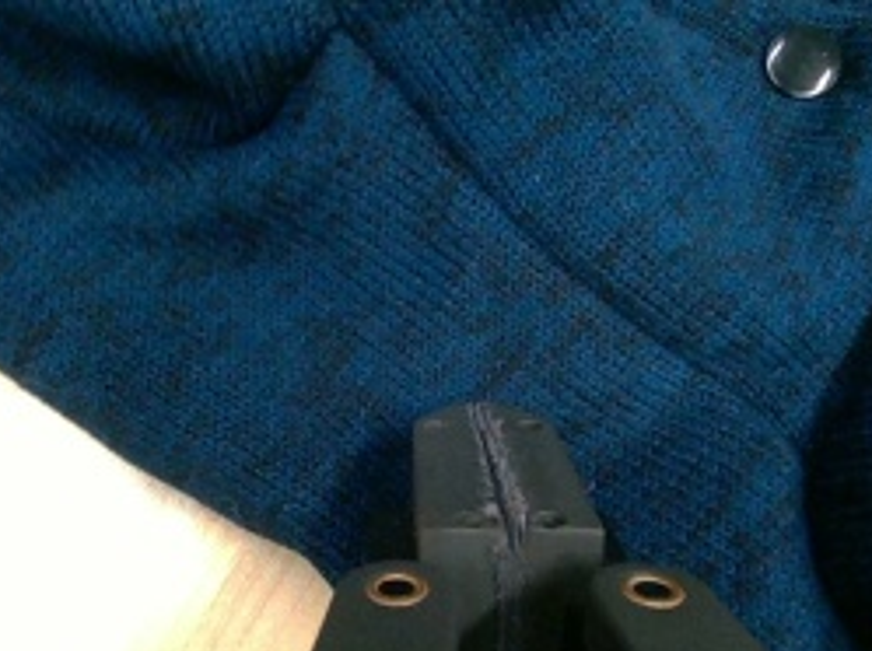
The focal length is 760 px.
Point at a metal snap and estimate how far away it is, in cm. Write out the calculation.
Location: (803, 61)
Endpoints: (765, 64), (842, 64)
Size in pixels = 842 - 765 = 77 px
Actual size ~ 1.4 cm
Distance from the camera = focal length * actual size / size in pixels = 760 * 1.4 / 77 = 13.8 cm
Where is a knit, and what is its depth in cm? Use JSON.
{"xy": [649, 225], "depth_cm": 12.7}
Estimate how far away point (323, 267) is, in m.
0.12
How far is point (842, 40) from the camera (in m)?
0.14
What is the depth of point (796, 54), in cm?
13.6
